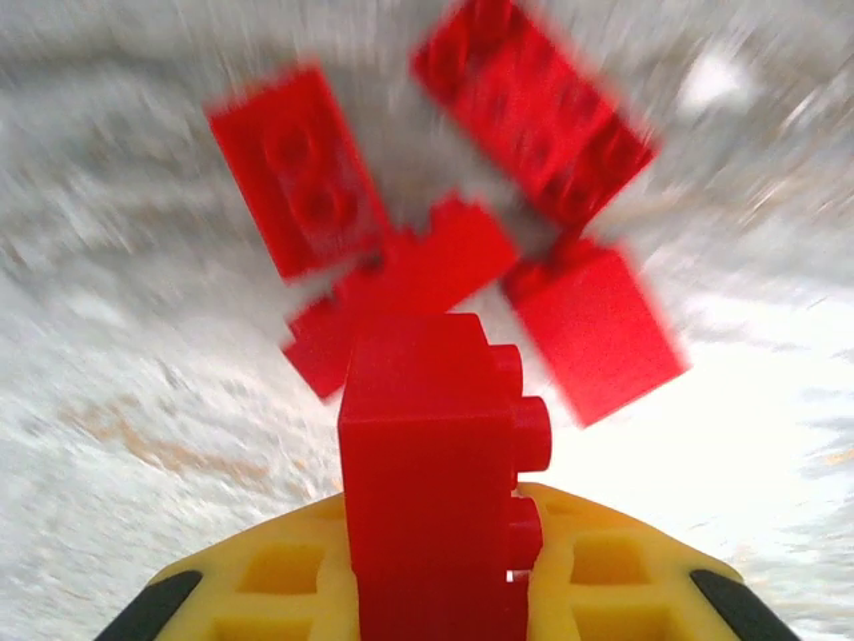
Operator: In this picture, the red block at (x=286, y=140) is left of the gripper or right?
Robot: left
Operator: offset fingertips→the red rectangular plastic brick at (x=579, y=301), gripper frame, all three axes
Give it in millimetres.
Robot: right: 35 millimeters, then up: 20 millimeters, then forward: 52 millimeters
Operator: Figure out if the end effector must move up or down in its own image frame to point at the red block at (x=286, y=140).
Robot: up
Operator: How far away along the pointing direction is the red block at (x=286, y=140) from the gripper fingertips (millimetres)?
Robot: 72 millimeters
